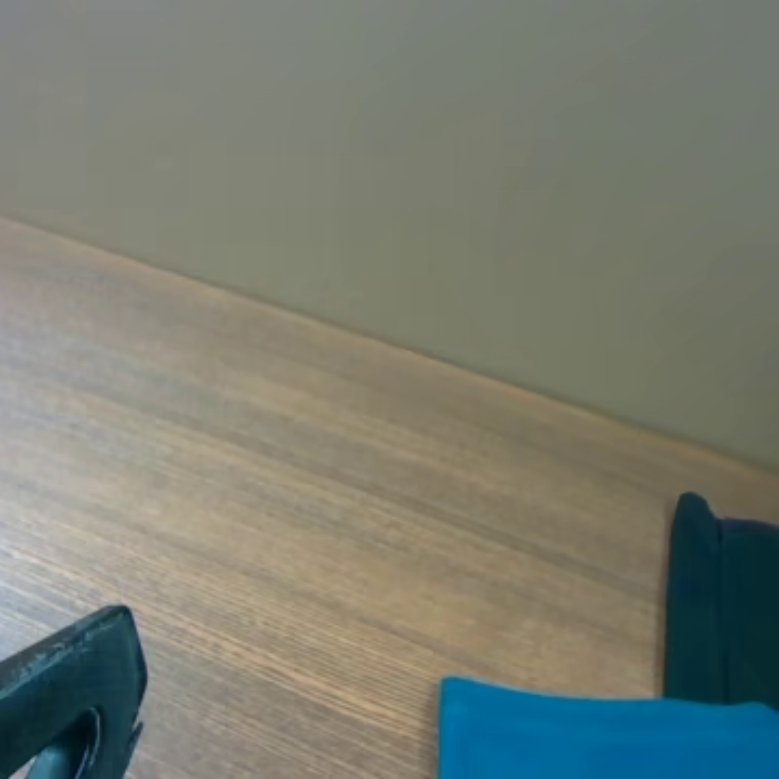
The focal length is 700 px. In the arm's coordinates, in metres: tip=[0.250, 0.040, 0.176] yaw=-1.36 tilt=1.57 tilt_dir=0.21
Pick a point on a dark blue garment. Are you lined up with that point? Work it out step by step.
Dark blue garment: at (513, 734)
Going straight down, the gripper lands: below the image
Gap right in the image: about 0.053 m
Gap up in the image: about 0.140 m
Image right, in the arm's axes = (cos(yaw), sin(yaw)) = (cos(-1.36), sin(-1.36)) = (0.209, -0.978)
Image up, in the arm's axes = (-sin(yaw), cos(yaw)) = (0.978, 0.209)
Move = gap right * image right + gap up * image up = 0.053 * (0.209, -0.978) + 0.140 * (0.978, 0.209) = (0.148, -0.023) m
Target = tip + move = (0.250, 0.040) + (0.148, -0.023) = (0.398, 0.017) m
Length of the move = sqrt(0.148^2 + (-0.023)^2) = 0.150 m
Lined up (within 0.02 m)? 0.150 >= 0.02, so no
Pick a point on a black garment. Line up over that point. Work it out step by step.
Black garment: at (754, 593)
Going straight down, the gripper lands: below the image
Gap right in the image: about 0.205 m
Gap up in the image: about 0.265 m
Image right, in the arm's axes = (cos(yaw), sin(yaw)) = (cos(-1.36), sin(-1.36)) = (0.209, -0.978)
Image up, in the arm's axes = (-sin(yaw), cos(yaw)) = (0.978, 0.209)
Move = gap right * image right + gap up * image up = 0.205 * (0.209, -0.978) + 0.265 * (0.978, 0.209) = (0.302, -0.145) m
Target = tip + move = (0.250, 0.040) + (0.302, -0.145) = (0.552, -0.105) m
Length of the move = sqrt(0.302^2 + (-0.145)^2) = 0.335 m
Lined up already (within 0.02 m)? 0.335 >= 0.02, so no
